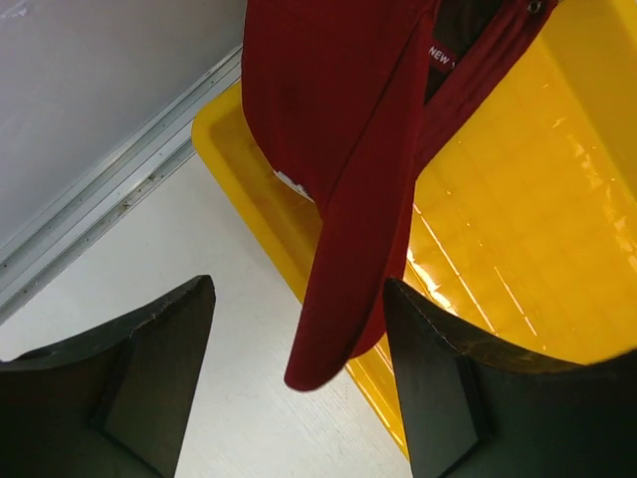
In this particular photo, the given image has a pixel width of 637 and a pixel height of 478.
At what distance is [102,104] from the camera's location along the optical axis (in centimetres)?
25.7

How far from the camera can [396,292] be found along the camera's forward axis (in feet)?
0.418

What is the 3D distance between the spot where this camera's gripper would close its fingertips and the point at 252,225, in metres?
0.096

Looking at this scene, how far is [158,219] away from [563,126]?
30.7cm

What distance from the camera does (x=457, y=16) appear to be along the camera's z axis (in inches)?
10.35

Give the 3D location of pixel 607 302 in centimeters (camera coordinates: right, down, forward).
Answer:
(22.2, 4.4, 28.8)

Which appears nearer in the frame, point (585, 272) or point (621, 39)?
point (621, 39)

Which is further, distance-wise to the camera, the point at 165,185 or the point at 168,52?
the point at 165,185

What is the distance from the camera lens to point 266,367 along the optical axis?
311mm

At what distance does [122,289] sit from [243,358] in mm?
110

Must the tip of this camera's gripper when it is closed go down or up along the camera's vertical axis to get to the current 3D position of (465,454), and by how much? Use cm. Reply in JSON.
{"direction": "down", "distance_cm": 2.2}

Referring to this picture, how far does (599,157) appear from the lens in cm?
27.7

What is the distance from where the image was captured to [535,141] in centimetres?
27.9

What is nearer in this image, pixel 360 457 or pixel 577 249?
pixel 577 249

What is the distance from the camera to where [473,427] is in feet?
0.215

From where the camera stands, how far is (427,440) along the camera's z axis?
9.3 centimetres

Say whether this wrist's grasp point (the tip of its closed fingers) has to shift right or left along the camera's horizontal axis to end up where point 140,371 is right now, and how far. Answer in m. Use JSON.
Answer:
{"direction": "left", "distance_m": 0.033}

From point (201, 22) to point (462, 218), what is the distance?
0.744ft

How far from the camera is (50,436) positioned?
0.200 ft

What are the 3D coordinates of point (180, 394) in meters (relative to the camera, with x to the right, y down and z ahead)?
(-0.038, 0.045, 0.114)

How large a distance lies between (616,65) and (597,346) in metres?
0.197

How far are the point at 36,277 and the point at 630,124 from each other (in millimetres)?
448

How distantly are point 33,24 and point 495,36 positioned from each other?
0.867 feet

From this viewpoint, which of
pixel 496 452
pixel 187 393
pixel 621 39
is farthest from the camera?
pixel 621 39

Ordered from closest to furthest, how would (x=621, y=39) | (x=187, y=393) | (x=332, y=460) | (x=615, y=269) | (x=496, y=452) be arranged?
(x=496, y=452) < (x=187, y=393) < (x=621, y=39) < (x=615, y=269) < (x=332, y=460)

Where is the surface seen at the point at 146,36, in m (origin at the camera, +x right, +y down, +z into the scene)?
(-0.098, -0.124, 0.232)

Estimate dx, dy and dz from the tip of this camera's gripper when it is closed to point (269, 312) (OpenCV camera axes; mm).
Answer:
(-27, 37, 156)
